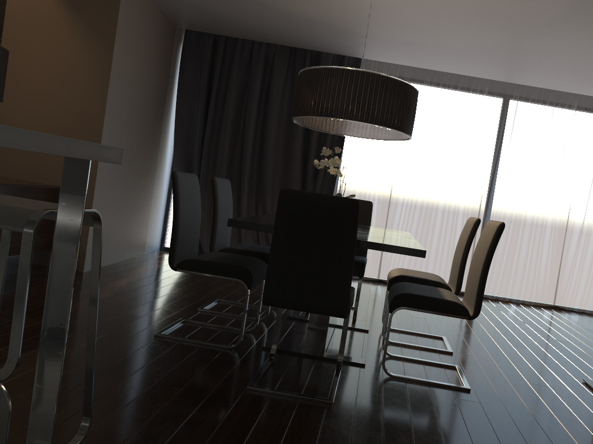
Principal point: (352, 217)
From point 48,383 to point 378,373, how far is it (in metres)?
1.91

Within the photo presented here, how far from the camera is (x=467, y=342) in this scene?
3938mm

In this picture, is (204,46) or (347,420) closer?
(347,420)

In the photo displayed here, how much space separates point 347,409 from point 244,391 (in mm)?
485

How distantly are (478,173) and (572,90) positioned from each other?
1.36 metres

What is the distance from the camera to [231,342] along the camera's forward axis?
10.0ft

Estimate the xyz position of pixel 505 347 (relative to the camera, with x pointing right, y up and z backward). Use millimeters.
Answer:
(1191, -1018, -3975)

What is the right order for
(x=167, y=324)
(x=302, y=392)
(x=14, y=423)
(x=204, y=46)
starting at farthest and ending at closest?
(x=204, y=46), (x=167, y=324), (x=302, y=392), (x=14, y=423)

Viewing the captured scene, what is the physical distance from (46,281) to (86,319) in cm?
104

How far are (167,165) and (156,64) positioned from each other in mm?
1232

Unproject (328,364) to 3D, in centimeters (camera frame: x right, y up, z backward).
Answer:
(-14, -85, -293)

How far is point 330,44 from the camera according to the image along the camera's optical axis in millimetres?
5268

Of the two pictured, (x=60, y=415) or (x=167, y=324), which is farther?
(x=167, y=324)

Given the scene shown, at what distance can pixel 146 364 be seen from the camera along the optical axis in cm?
251

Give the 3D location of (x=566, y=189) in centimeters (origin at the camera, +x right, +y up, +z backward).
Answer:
(261, 33, -621)

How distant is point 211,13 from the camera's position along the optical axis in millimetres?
4843

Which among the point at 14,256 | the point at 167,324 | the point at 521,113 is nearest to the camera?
the point at 167,324

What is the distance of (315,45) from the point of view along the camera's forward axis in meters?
5.37

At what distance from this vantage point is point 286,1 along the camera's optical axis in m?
4.24

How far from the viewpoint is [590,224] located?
20.6ft

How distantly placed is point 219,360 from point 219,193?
1.36 m

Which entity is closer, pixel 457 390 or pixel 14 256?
pixel 457 390

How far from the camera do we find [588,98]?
20.2 feet
